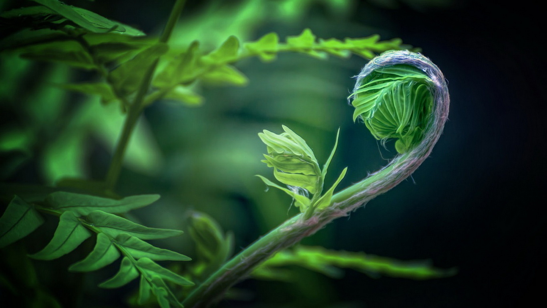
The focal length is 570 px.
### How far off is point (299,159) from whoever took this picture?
The depth is 4.6 inches.

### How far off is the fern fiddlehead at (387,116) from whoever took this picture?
The depth is 4.7 inches.

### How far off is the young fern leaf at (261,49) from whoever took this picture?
The depth is 6.4 inches.

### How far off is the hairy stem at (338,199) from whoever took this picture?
The depth is 4.7 inches.

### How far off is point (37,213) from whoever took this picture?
The depth is 4.8 inches.

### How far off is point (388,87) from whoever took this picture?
The depth is 4.6 inches.

